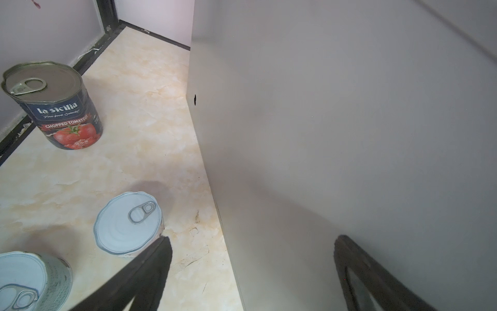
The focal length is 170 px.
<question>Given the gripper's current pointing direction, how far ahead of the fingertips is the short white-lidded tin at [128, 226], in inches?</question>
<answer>Around 3.8in to go.</answer>
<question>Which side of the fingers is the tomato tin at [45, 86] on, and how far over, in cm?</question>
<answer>26.7cm to the left.</answer>
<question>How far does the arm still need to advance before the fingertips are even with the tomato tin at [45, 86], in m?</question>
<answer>0.178m forward.</answer>
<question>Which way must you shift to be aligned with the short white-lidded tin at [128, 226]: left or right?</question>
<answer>Looks like left.</answer>
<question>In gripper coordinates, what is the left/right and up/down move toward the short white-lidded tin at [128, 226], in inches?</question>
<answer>Move 6.1in to the left and 3.8in down.</answer>
